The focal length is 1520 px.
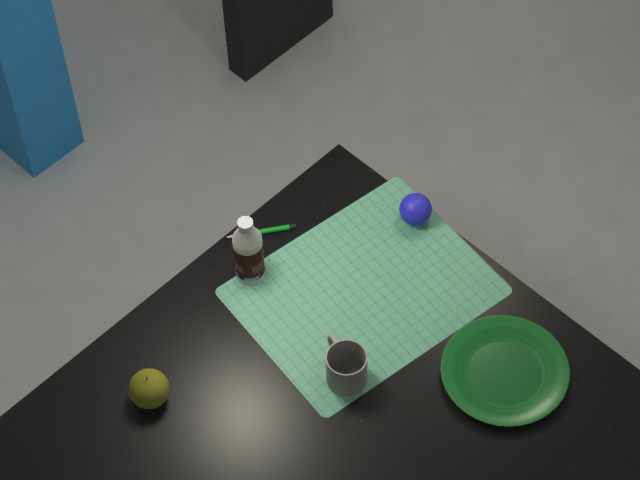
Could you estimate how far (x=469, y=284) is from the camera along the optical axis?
3008 mm

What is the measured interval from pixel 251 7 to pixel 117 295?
2.908 feet

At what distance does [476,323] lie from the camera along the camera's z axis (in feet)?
9.63

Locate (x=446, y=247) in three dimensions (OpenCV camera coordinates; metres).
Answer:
(0.255, 0.015, 3.061)

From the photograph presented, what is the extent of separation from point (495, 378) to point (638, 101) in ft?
5.58

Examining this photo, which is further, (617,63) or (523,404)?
(617,63)

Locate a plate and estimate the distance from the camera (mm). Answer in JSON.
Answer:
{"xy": [505, 370], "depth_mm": 2888}

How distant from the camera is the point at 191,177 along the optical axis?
13.815 feet

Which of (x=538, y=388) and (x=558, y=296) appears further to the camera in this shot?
(x=558, y=296)

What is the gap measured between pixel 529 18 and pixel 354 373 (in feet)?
6.66

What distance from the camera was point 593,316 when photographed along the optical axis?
391.7 cm

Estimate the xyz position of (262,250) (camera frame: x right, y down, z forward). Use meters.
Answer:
(-0.112, 0.020, 2.958)

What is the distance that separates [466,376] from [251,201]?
4.617 feet

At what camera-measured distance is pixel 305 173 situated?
3.18 metres

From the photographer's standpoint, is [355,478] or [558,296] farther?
[558,296]

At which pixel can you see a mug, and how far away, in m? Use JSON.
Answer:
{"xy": [346, 366], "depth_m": 2.901}

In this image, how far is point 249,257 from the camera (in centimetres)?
293.8

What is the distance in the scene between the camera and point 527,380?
2.87 meters

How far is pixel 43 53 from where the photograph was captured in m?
3.93
